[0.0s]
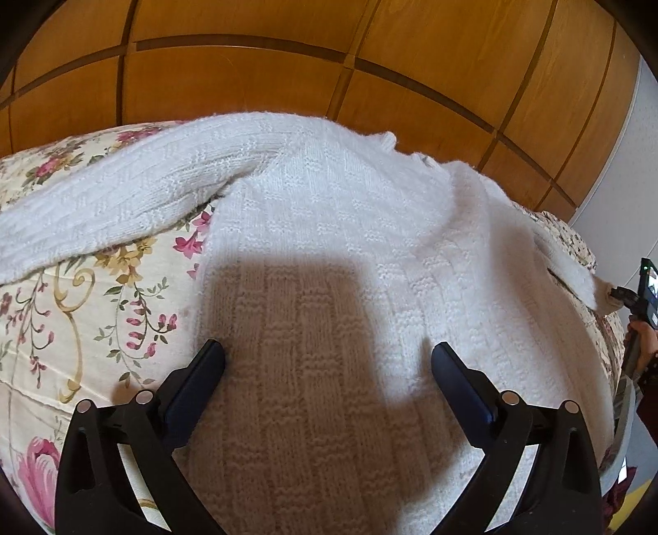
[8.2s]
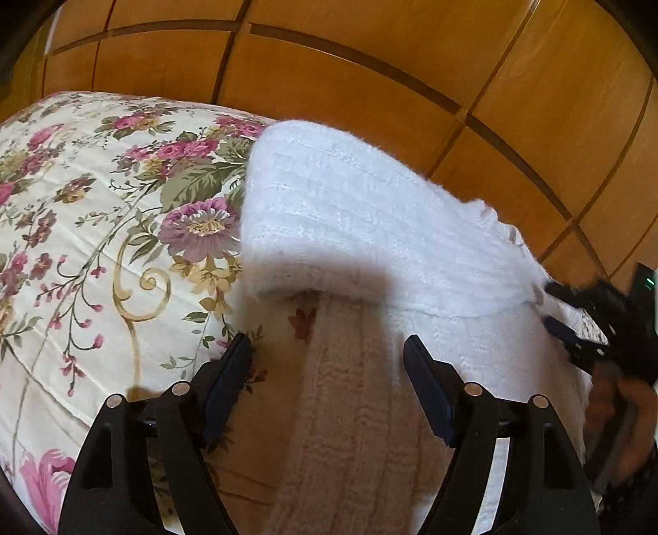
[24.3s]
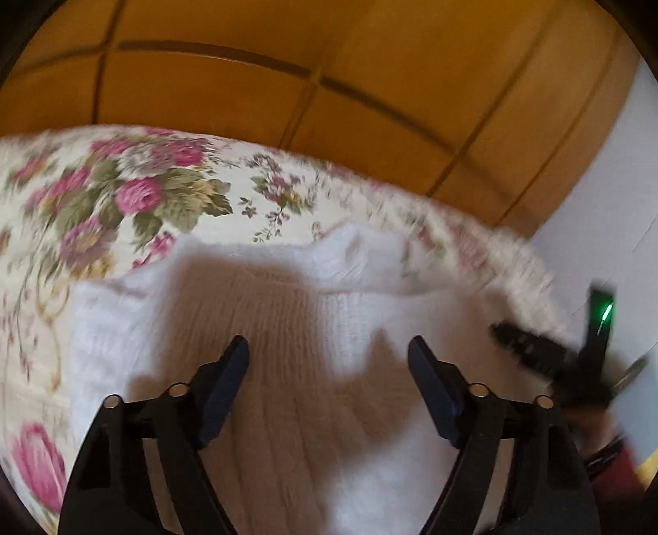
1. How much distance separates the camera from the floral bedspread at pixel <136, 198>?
~19.1 cm.
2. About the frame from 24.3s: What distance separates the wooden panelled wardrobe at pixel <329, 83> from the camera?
~35.2 cm.
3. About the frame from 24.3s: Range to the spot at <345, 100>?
~38.6 cm.
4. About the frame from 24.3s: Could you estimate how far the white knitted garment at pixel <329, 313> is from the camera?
~21.4 cm.
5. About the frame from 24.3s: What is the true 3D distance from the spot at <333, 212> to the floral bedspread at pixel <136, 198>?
~24.2 cm.
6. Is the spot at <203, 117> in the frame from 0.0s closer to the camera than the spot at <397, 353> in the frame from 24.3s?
No.
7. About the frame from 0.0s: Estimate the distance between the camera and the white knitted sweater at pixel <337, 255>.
~15.3 cm.
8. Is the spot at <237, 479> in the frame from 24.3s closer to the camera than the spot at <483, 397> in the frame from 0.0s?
No.
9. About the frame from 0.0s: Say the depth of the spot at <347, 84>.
~34.0 cm.
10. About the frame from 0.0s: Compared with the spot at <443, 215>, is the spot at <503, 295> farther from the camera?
No.
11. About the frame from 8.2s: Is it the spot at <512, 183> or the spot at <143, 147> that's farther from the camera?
The spot at <512, 183>.
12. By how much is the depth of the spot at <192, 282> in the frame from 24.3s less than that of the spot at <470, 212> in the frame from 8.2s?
9.5 cm.
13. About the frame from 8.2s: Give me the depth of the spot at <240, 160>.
~19.3 cm.
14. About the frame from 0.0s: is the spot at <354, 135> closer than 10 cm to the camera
No.
